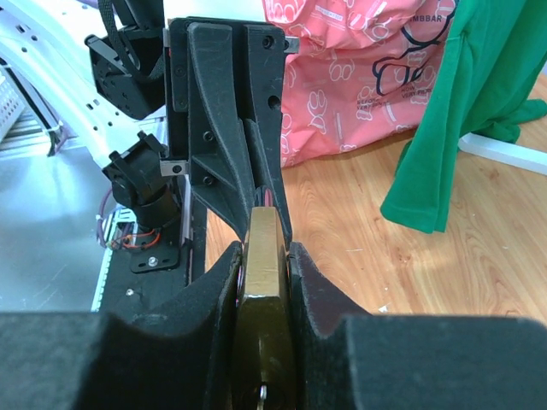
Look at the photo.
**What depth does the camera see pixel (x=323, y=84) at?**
54.3cm

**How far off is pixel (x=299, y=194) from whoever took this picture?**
59.6cm

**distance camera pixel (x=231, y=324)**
7.1cm

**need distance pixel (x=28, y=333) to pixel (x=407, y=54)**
56.8cm

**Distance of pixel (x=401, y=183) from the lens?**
35.1cm

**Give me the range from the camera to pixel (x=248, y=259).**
10.8cm

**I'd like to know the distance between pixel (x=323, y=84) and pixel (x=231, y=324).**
52.1cm

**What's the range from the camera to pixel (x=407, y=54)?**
51.1cm

